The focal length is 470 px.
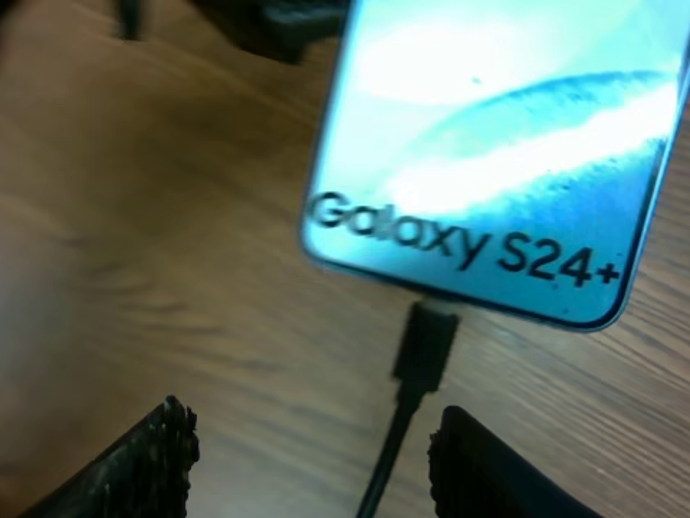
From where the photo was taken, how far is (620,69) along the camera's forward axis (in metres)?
0.097

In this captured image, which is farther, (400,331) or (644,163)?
(400,331)

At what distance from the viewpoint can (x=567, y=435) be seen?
0.873 feet

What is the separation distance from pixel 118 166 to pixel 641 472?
0.394 m

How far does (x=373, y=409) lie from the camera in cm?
28.6

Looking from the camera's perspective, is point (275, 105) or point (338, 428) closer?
point (338, 428)

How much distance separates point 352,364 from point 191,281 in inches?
4.98

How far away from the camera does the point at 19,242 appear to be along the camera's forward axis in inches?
13.97

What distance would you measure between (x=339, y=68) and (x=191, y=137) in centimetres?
26.3

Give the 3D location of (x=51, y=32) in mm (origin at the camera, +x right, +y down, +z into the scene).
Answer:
(-255, -197, 387)

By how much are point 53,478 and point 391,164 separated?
0.347 metres

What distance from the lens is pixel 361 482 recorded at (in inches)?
11.03

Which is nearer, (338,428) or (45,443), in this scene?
(338,428)

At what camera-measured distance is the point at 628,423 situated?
0.860ft

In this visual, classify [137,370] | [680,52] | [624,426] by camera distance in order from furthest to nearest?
[137,370] > [624,426] > [680,52]

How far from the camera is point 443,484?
0.302 ft

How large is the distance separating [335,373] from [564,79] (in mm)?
229

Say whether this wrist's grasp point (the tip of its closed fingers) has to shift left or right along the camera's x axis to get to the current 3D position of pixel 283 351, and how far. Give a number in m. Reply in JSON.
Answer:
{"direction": "left", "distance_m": 0.035}

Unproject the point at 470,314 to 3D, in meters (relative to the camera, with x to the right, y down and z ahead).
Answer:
(0.075, 0.033, 0.286)

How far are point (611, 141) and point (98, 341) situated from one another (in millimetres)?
338

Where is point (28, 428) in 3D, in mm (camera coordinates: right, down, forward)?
(-231, 123, 325)

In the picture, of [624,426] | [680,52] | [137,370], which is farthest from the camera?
[137,370]

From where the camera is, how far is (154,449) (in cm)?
7.1

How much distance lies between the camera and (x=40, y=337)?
0.337 metres

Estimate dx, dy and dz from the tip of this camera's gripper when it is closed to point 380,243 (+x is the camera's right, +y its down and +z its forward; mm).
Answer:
(13, -38, 13)

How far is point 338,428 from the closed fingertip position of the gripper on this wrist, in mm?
205

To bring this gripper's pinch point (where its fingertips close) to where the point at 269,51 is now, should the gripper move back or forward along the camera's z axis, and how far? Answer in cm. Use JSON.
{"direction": "forward", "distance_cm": 6.0}
